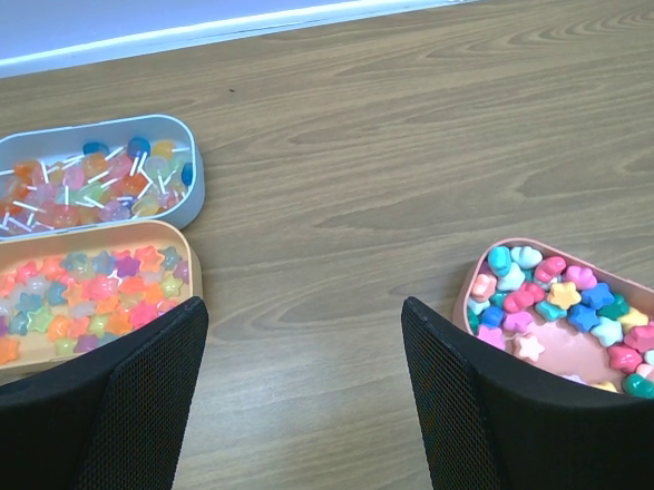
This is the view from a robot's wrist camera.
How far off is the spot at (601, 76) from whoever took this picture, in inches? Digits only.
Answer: 17.9
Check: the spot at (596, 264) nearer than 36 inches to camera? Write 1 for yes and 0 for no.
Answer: 1
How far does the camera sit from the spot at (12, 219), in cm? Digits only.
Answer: 36.6
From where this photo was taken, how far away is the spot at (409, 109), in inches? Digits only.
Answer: 17.4
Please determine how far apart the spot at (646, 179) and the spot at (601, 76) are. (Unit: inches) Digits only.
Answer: 4.8
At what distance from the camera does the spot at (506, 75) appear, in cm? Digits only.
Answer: 45.6
